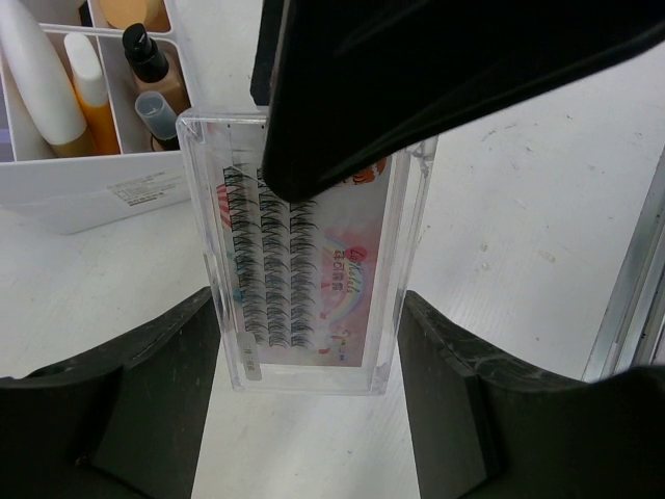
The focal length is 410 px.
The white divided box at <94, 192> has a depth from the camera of 28.0 cm.
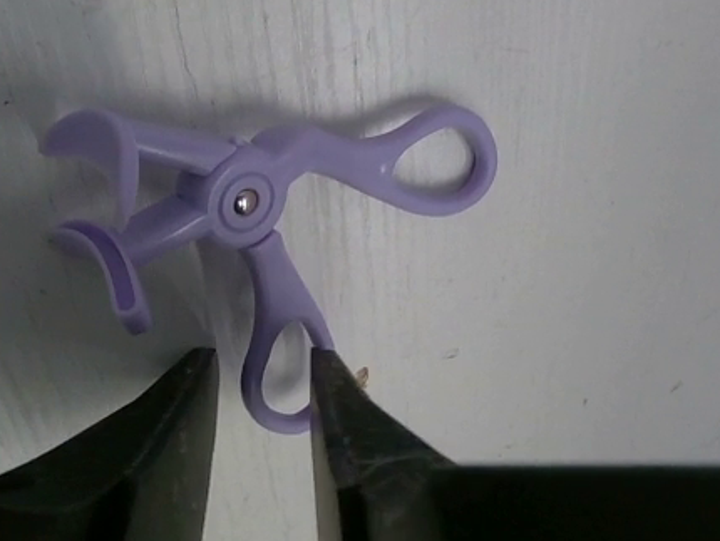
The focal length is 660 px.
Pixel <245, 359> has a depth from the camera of 14.4 cm.
